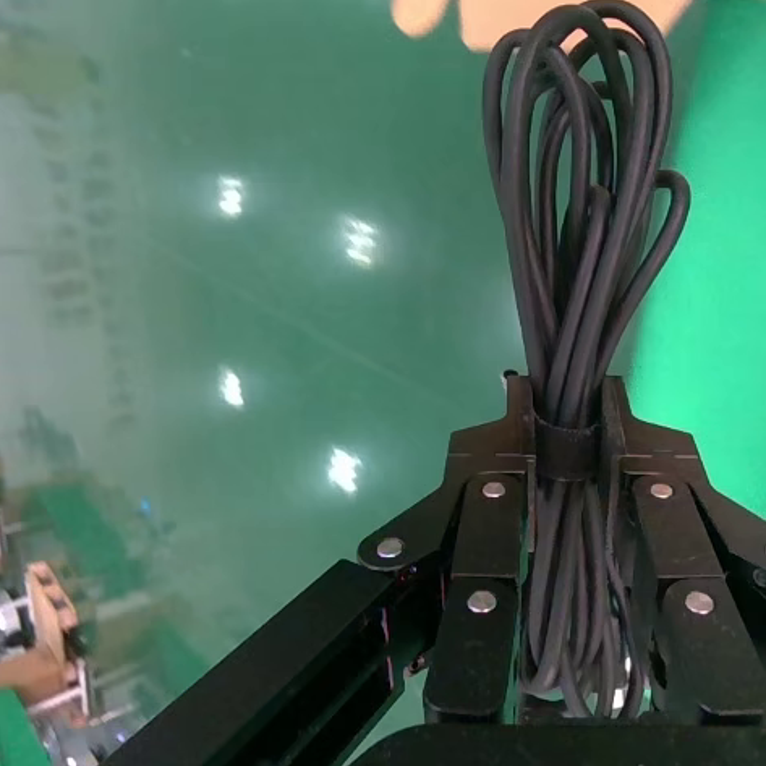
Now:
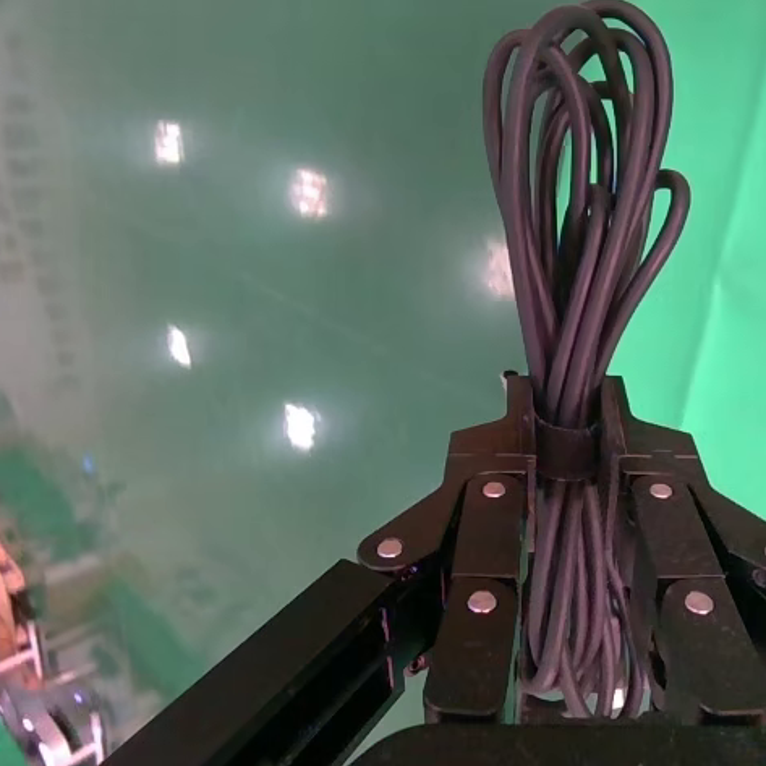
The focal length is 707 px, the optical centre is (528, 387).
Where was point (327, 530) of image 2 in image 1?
hidden
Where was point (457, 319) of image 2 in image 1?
hidden
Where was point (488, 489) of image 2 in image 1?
on the gripper
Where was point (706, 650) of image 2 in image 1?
on the gripper
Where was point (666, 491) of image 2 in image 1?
on the gripper
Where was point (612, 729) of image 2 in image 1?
on the gripper
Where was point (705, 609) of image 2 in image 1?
on the gripper
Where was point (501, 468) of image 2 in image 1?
on the gripper
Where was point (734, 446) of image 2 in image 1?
out of view
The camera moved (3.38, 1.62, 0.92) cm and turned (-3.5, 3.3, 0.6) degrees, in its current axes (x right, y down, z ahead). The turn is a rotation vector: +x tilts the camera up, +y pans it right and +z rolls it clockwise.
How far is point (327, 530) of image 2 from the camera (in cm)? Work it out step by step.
In image 1: hidden, so can't triangulate
Depth by eye ≈ 69.8 cm
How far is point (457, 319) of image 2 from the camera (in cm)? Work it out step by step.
In image 1: hidden, so can't triangulate
Depth by eye ≈ 51.1 cm
